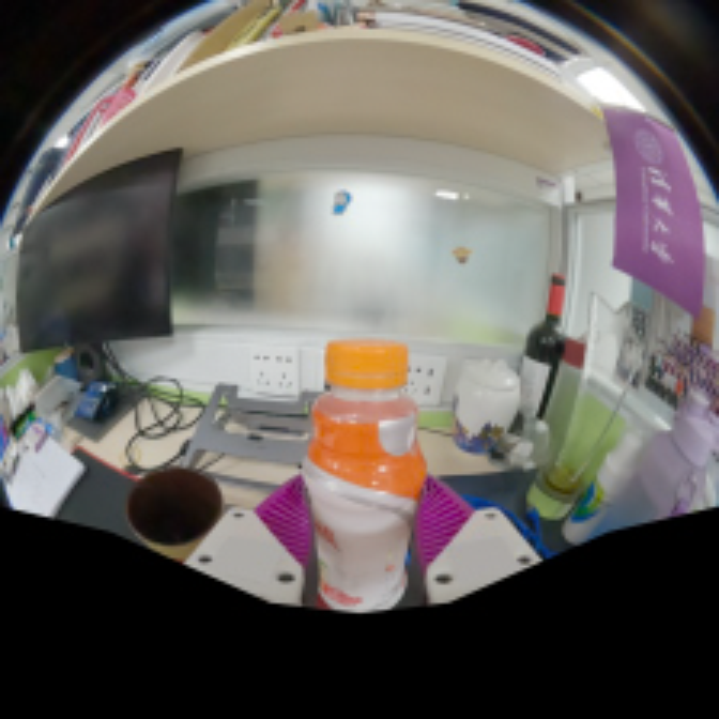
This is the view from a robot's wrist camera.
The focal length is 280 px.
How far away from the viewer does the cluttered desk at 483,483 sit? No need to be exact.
13 in
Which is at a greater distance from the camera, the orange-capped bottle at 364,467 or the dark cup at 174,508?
The dark cup
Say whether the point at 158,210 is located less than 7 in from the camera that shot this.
No
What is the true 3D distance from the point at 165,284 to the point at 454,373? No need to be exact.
19 in
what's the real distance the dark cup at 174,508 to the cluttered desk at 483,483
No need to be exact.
15 in
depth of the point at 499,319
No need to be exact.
18 in
